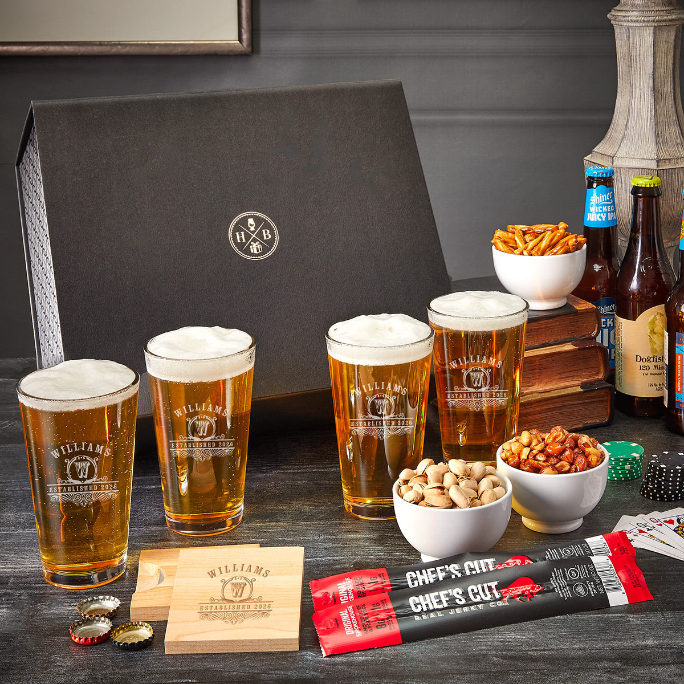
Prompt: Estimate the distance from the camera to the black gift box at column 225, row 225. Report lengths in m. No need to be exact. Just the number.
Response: 1.13

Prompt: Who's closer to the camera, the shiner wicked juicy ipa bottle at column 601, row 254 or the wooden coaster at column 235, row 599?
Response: wooden coaster

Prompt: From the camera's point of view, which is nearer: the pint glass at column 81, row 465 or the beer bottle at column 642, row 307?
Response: pint glass

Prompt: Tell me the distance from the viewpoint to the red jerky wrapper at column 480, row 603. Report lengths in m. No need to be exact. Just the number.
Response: 0.88

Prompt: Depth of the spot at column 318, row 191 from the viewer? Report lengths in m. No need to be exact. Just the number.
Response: 1.17

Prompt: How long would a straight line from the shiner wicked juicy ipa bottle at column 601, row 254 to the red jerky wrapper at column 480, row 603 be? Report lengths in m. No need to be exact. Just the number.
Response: 0.47

